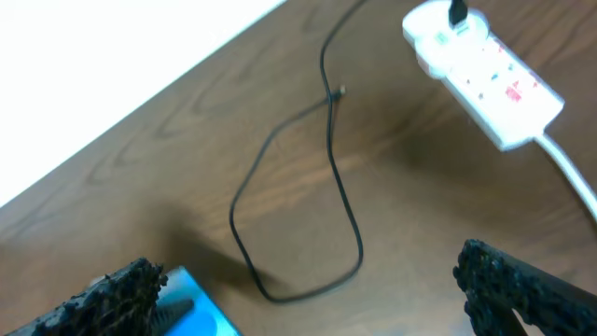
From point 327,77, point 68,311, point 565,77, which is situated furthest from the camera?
point 327,77

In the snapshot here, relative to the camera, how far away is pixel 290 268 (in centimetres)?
37.1

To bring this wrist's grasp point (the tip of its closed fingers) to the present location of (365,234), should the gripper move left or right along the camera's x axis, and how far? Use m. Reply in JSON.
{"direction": "right", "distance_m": 0.080}

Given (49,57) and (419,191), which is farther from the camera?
(49,57)

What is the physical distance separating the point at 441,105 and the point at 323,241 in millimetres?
215

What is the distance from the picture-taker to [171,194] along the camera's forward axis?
0.502m

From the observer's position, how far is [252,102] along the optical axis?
0.491m

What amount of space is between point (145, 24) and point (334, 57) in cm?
31.3

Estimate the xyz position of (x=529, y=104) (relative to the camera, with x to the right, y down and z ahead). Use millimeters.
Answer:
(226, -60, 289)

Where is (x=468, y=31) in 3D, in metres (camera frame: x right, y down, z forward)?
(0.184, -0.144, 0.320)

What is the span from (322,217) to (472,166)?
17.6 centimetres

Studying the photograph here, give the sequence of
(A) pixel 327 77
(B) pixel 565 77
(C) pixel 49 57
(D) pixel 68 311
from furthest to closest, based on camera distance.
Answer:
(C) pixel 49 57, (A) pixel 327 77, (B) pixel 565 77, (D) pixel 68 311

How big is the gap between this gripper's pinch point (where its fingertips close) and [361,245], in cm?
26.6

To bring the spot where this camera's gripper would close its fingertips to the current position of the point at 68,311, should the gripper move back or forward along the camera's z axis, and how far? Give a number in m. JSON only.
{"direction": "back", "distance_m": 0.031}

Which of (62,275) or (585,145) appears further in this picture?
(62,275)

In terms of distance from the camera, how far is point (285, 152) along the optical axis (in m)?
0.431

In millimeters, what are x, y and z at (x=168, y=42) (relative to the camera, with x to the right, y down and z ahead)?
(-223, -217, 527)

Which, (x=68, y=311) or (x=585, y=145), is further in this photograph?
(x=585, y=145)

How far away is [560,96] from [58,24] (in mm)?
659

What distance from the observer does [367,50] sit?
42.9 cm

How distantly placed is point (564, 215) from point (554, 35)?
0.202 metres

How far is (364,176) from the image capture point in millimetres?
369

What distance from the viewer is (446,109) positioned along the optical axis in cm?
35.3

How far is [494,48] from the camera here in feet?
1.083

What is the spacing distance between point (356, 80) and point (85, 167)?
0.588 m

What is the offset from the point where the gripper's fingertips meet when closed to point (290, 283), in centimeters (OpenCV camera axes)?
(-0.6, 10.6, 27.1)

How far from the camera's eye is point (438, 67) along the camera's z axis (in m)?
0.330
